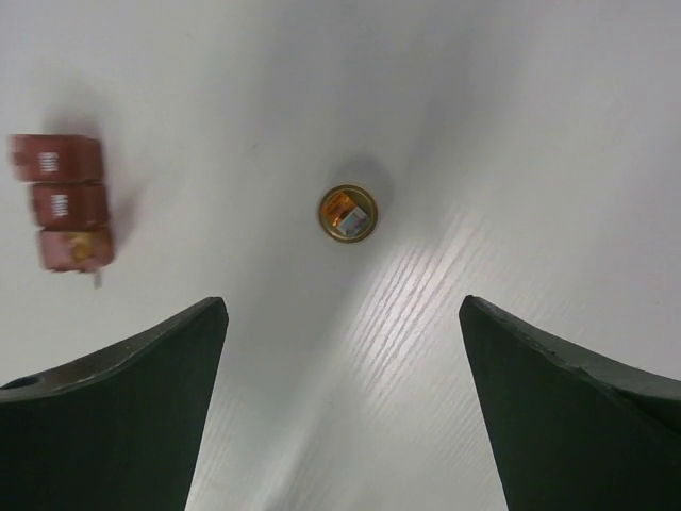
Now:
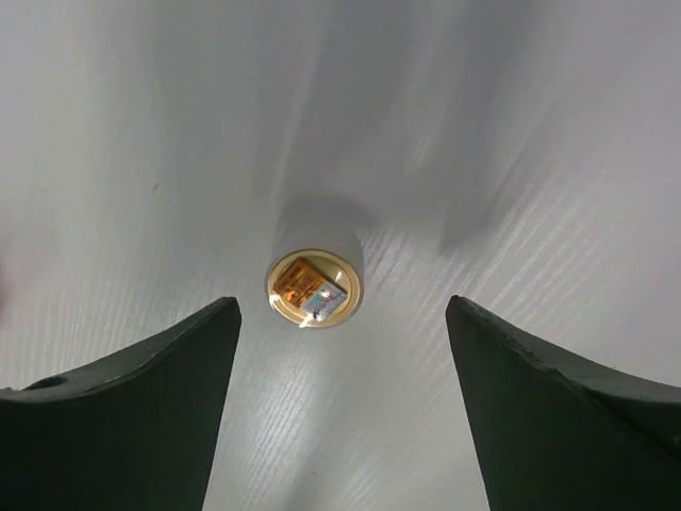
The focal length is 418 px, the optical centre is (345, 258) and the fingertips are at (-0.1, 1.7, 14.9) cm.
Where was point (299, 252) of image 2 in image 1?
[340, 188]
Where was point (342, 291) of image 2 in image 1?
[366, 214]
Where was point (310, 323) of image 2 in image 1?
[343, 237]
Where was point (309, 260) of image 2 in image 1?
[346, 192]
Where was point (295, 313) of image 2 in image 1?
[333, 231]
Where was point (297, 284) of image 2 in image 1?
[336, 210]
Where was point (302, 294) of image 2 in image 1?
[339, 217]
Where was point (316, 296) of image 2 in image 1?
[349, 218]
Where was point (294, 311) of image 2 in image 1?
[333, 229]
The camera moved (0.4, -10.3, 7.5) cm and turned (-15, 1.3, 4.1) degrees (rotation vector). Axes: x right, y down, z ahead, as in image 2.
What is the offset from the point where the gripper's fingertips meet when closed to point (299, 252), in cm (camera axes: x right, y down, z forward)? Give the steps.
Same point in image 1: (340, 188)
Lens distortion: small
Without the rotation = (340, 188) rotated by (15, -1.3, -4.1) degrees = (320, 68)
Shift in y = 68 − 252 = -184 px
Pixels from centre = 68 − 258 = -190 px
Depth = (focal length × move down − pixels from centre × move ahead) ÷ shift = (418 × (-10.3) − (-190) × 7.5) ÷ (-184) = (-4305.4 − (-1425)) ÷ (-184) = -2880.4 ÷ (-184) = 15.7 cm
Right of the camera = (x − centre x) × depth ÷ focal length = (299 − 345) × 15.7 ÷ 418 = -1.7 cm
Down from the camera = (y − centre y) × depth ÷ focal length = (252 − 258) × 15.7 ÷ 418 = -0.2 cm
From the fingertips = (right, down, depth) − fingertips = (-1.7, -0.2, 15.7) − (-0.1, 1.7, 14.9) = (-1.6, -1.9, 0.8) cm
Between the fingers? no
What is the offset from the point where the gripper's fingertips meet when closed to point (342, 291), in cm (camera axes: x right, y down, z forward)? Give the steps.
Same point in image 1: (366, 214)
Lens distortion: small
Without the rotation = (366, 214) rotated by (15, -1.3, -4.1) degrees = (350, 96)
Shift in y = 96 − 291 = -195 px
Pixels from centre = 96 − 258 = -162 px
Depth = (focal length × move down − pixels from centre × move ahead) ÷ shift = (418 × (-10.3) − (-162) × 7.5) ÷ (-195) = (-4305.4 − (-1215)) ÷ (-195) = -3090.4 ÷ (-195) = 15.8 cm
Right of the camera = (x − centre x) × depth ÷ focal length = (342 − 345) × 15.8 ÷ 418 = -0.1 cm
Down from the camera = (y − centre y) × depth ÷ focal length = (291 − 258) × 15.8 ÷ 418 = 1.2 cm
From the fingertips = (right, down, depth) − fingertips = (-0.1, 1.2, 15.8) − (-0.1, 1.7, 14.9) = (0.0, -0.5, 0.9) cm
Between the fingers? maybe
